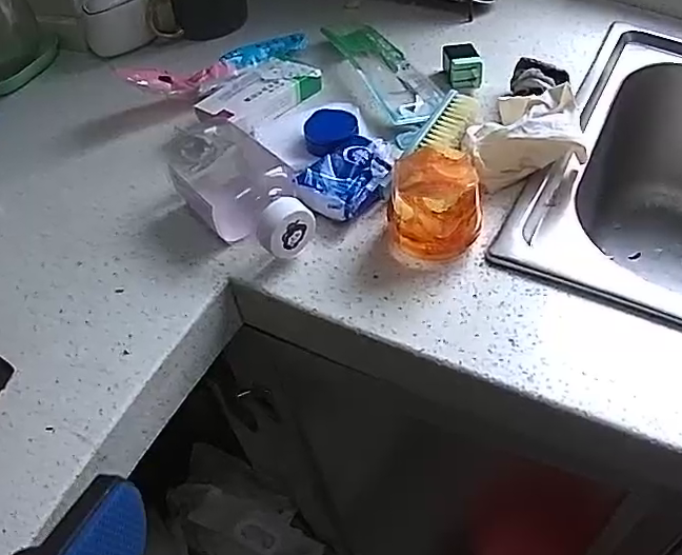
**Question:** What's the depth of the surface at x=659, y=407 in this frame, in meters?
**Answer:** 0.333 meters

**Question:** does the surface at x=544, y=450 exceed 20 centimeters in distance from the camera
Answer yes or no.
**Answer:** yes

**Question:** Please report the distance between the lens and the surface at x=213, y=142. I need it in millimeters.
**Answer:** 484 millimeters

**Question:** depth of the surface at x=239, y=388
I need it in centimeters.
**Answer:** 59.1 centimeters

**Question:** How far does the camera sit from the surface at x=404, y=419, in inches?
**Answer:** 18.5 inches

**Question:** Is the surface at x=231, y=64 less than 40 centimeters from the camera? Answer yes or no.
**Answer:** no

